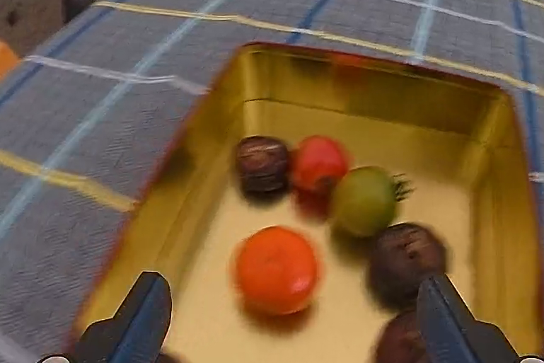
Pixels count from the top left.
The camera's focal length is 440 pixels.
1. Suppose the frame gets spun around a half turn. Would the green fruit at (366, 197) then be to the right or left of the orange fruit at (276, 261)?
left
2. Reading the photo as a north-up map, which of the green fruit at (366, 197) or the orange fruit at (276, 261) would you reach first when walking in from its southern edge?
the orange fruit
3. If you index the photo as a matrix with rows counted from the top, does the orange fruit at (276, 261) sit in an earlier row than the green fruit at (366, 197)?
no
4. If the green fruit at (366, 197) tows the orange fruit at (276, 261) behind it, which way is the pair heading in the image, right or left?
right
